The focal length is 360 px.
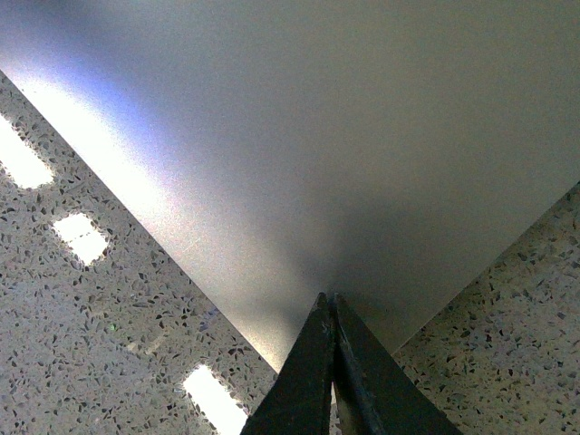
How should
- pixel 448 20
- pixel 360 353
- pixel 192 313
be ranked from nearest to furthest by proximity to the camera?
pixel 360 353, pixel 448 20, pixel 192 313

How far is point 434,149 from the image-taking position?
107 millimetres

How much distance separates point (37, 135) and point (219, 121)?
0.258 feet

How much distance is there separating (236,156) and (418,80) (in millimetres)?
59

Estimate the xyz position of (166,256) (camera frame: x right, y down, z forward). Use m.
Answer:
(-0.044, 0.012, 0.129)

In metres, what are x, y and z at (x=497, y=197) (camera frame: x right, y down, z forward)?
(0.062, -0.007, 0.107)

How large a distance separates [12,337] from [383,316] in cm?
13.8

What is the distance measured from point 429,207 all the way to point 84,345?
0.13 m

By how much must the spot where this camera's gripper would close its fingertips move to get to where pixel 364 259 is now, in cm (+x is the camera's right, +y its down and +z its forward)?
(1.5, -1.1, 0.8)

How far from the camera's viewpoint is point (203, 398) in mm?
127

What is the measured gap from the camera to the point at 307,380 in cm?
6.7

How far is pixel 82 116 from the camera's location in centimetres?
12.4

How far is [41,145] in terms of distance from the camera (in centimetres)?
13.7

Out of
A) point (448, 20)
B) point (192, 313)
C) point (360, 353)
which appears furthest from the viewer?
point (192, 313)

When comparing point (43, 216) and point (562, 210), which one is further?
point (43, 216)

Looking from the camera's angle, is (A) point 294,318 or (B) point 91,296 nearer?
(A) point 294,318

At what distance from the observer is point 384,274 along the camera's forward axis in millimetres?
109

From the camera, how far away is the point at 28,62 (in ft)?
0.42

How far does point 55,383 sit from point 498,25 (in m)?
0.19

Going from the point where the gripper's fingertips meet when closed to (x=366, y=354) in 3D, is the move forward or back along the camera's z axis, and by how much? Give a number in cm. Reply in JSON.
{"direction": "back", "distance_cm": 2.6}

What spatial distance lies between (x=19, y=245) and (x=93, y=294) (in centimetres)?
3.6

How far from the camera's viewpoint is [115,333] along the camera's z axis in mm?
131

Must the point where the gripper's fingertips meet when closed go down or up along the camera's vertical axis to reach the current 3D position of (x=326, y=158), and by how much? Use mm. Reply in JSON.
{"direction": "up", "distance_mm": 42}

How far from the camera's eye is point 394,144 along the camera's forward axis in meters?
0.11

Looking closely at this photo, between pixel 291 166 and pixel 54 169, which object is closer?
pixel 291 166

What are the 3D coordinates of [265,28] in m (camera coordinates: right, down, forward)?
(-0.008, -0.060, 0.112)

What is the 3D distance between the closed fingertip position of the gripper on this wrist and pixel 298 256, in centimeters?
1.6
